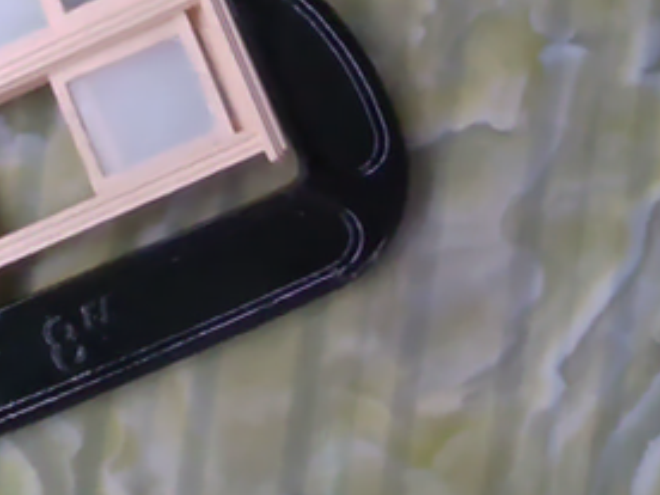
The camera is 0.426 m above the table.
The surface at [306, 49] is 0.019 m above the table.
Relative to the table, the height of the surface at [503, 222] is 0.000 m.
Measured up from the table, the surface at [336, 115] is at 0.015 m.
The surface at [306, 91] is 0.017 m above the table.
